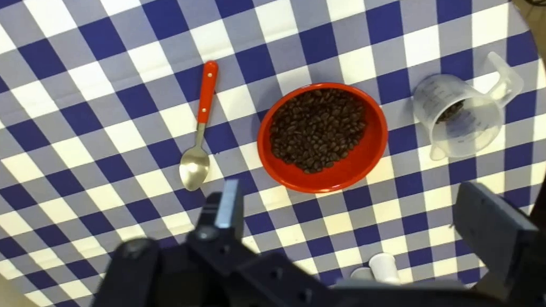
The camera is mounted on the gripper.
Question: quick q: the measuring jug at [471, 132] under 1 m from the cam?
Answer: yep

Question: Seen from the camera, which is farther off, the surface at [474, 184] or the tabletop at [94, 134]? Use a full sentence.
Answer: Looking at the surface at [474, 184] and the tabletop at [94, 134], the one further back is the tabletop at [94, 134].

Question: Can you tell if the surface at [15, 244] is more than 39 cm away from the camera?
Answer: yep

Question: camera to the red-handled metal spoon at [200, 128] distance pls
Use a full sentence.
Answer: Looking through the camera, the red-handled metal spoon at [200, 128] is about 52.6 cm away.

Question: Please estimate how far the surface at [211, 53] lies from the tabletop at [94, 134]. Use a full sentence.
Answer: Measured point to point, the surface at [211, 53] and the tabletop at [94, 134] are 20.3 cm apart.

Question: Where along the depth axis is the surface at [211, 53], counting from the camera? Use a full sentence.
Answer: Along the camera's viewing axis, the surface at [211, 53] is 47.4 cm out.

